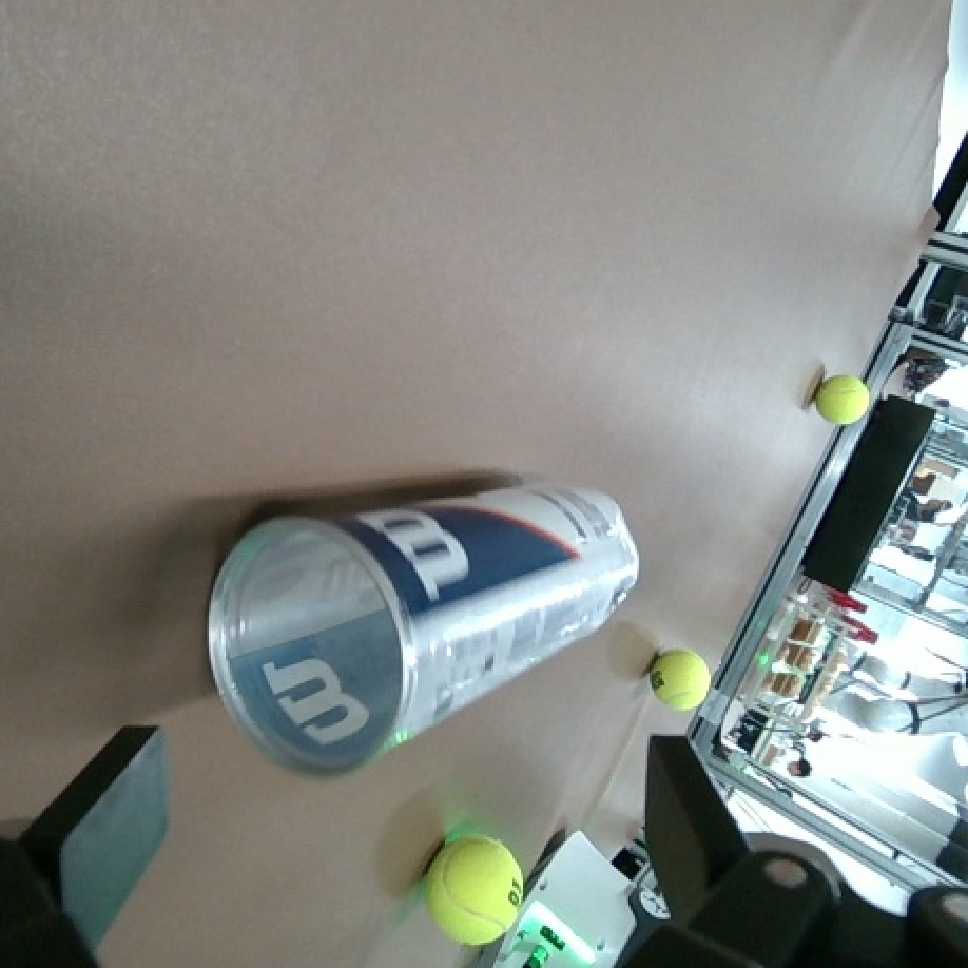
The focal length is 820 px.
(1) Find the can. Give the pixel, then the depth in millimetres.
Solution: (412, 621), 238 millimeters
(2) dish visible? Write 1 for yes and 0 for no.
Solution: 0
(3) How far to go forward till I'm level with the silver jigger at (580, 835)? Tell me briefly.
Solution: I'd need a view that shows the silver jigger, and this one doesn't.
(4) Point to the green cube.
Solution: I'd need a view that shows the green cube, and this one doesn't.
